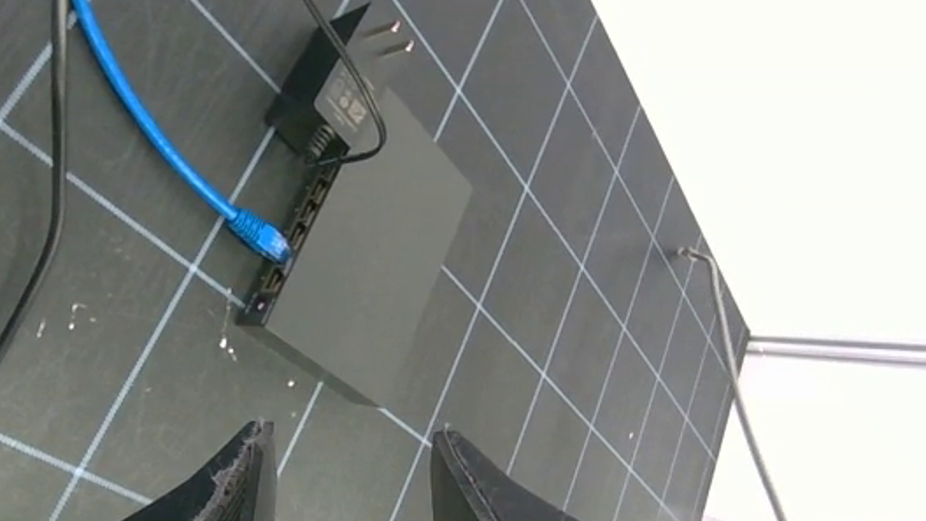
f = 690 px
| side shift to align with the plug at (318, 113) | Left 0.7 inches |
